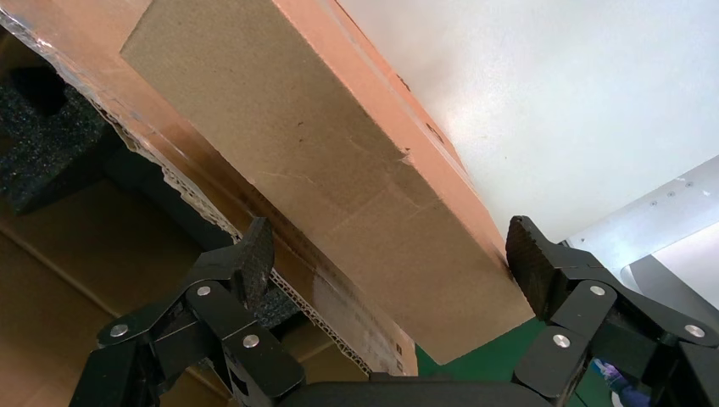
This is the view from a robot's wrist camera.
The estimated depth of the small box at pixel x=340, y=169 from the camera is 13 centimetres.
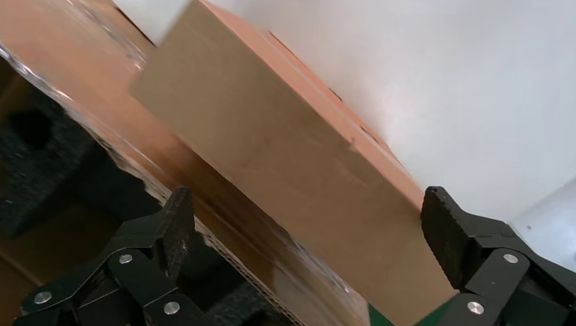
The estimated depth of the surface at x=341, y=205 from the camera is 16 centimetres.
